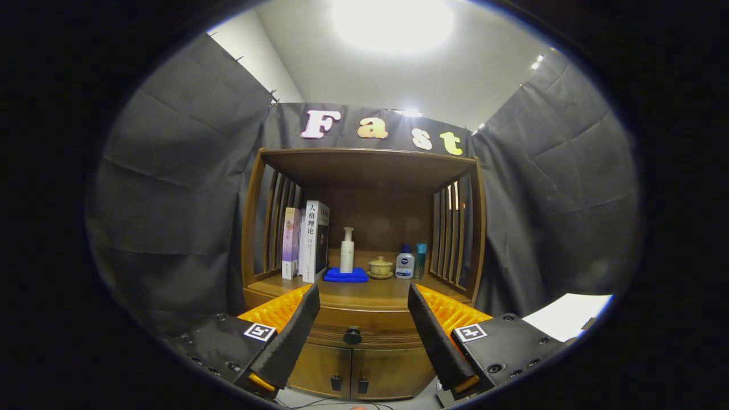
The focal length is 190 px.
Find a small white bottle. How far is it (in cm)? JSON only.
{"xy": [348, 245], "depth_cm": 59.6}
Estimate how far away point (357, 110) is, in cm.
139.3
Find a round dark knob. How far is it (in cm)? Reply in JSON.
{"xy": [353, 337], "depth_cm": 28.5}
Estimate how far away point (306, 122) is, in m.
1.268
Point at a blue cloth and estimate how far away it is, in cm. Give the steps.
Position in the image: (357, 277)
Edge pixels: (325, 274), (367, 275)
Size in pixels = sqrt((367 - 325)**2 + (275 - 274)**2) = 42 px
Physical size ~ 12.5 cm
Distance from the camera = focal length * physical size / size in pixels = 190 * 12.5 / 42 = 56.5 cm
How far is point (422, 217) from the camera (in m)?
0.708
